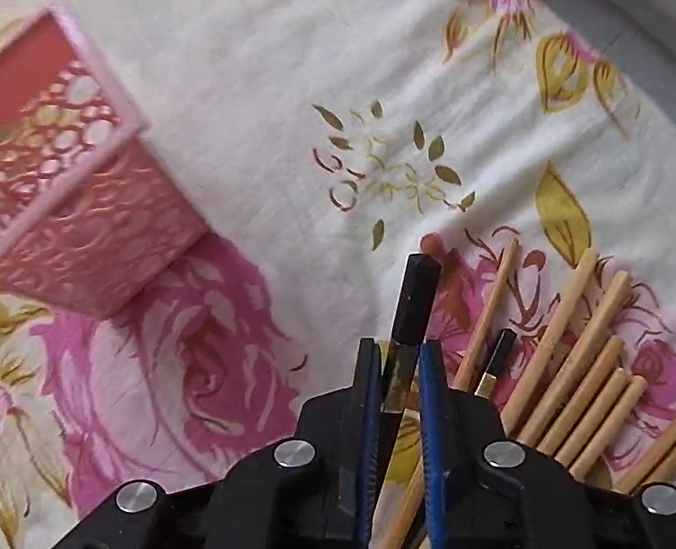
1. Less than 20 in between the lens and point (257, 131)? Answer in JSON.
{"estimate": true}
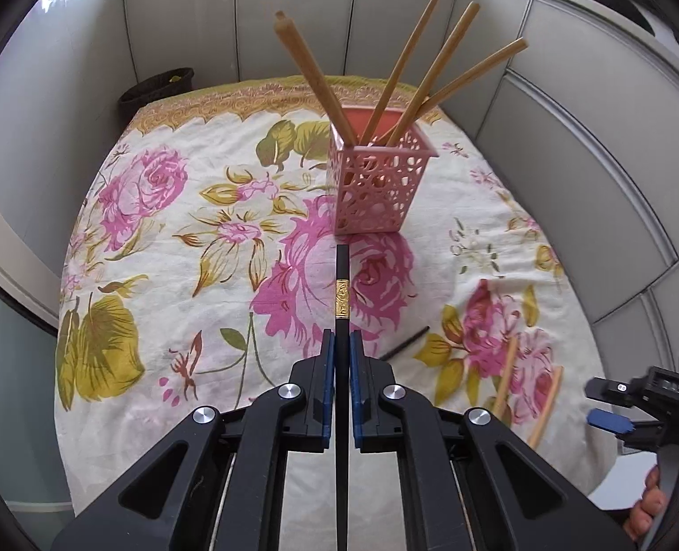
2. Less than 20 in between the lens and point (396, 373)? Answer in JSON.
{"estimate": true}
